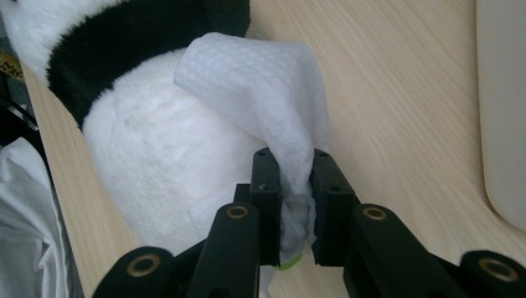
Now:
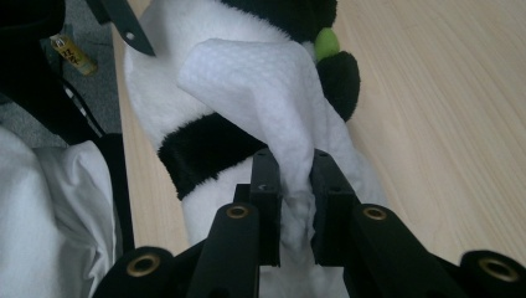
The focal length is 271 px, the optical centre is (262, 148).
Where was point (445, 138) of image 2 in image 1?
[357, 54]
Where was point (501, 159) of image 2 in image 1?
[411, 64]
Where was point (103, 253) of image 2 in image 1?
[50, 243]
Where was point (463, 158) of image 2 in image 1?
[375, 69]
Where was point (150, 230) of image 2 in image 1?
[77, 200]
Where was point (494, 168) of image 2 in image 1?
[405, 73]
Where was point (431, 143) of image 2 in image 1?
[344, 62]
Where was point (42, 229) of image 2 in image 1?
out of view
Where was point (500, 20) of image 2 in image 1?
out of view
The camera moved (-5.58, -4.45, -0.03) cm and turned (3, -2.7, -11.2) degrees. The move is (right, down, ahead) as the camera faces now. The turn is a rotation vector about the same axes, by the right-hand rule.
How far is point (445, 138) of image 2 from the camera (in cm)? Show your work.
In image 1: (357, 54)
Lens distortion: small
Corrected for the turn = (357, 54) rotated by (-3, 2.7, 11.2) degrees = (385, 89)
Shift in x = 385 - 445 = -60 px
Pixels from centre = 385 - 262 = 123 px
Depth = (focal length × move right - pixels from centre × move ahead) / shift = (271 × (-5.58) - 123 × (-0.03)) / (-60) = (-1512.18 - (-3.69)) / (-60) = -1508.49 / (-60) = 25.1 cm
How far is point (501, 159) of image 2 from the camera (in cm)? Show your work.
In image 1: (411, 64)
Lens distortion: small
Corrected for the turn = (411, 64) rotated by (-3, 2.7, 11.2) degrees = (439, 109)
Shift in x = 439 - 501 = -62 px
Pixels from centre = 439 - 262 = 177 px
Depth = (focal length × move right - pixels from centre × move ahead) / shift = (271 × (-5.58) - 177 × (-0.03)) / (-62) = (-1512.18 - (-5.31)) / (-62) = -1506.87 / (-62) = 24.3 cm
